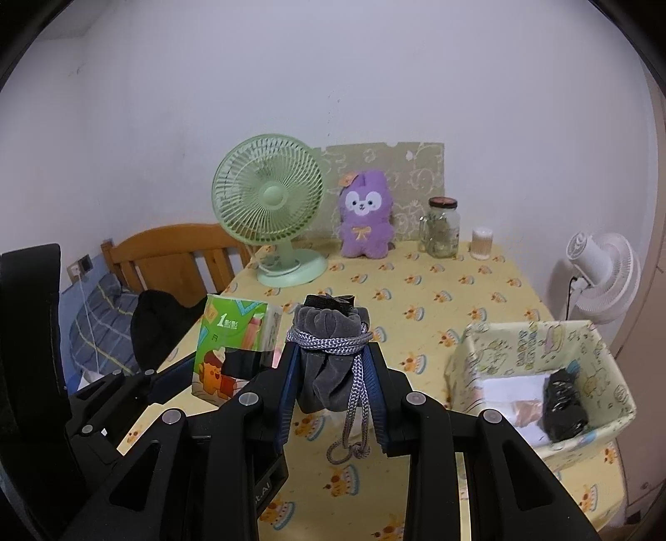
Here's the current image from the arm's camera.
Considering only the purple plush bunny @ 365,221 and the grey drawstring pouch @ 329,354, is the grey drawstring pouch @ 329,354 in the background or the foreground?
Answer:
the foreground
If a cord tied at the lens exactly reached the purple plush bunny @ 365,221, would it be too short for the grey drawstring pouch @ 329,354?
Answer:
no
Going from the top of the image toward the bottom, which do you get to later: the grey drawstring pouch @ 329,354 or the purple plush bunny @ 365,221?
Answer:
the grey drawstring pouch
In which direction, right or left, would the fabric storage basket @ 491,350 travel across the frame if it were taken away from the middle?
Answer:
right
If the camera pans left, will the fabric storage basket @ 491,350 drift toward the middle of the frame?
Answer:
no
